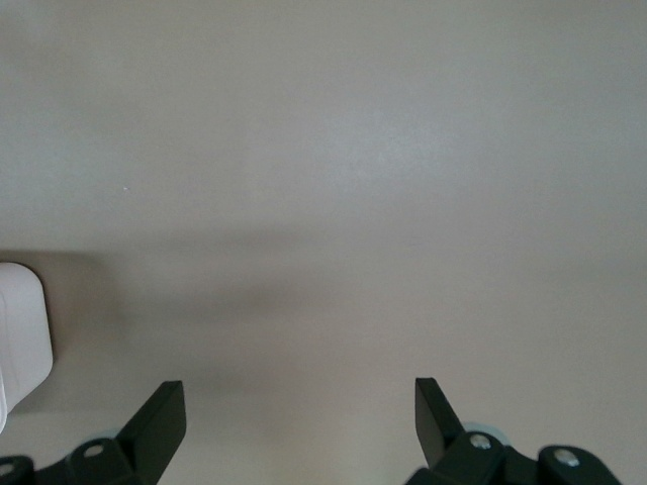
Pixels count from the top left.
The distance from the camera to the spot at pixel (78, 142) comes out to fifty-five centimetres.
Seen from the camera, the spot at pixel (449, 30) lies at a depth of fifty-four centimetres.
Measured from the camera, the spot at pixel (371, 83) is fifty-five centimetres away.
The range from the camera to the spot at pixel (303, 375) is sixty-two centimetres.
The spot at pixel (449, 30) lies at a distance from the spot at pixel (134, 384) of about seventy centimetres.
The real-world distance between the spot at pixel (78, 142) and the spot at pixel (25, 440) is approximately forty-eight centimetres.
Between the spot at pixel (552, 267) and the spot at pixel (371, 83), the distance is thirty-nine centimetres.
The spot at pixel (134, 384) is at a depth of sixty-one centimetres.
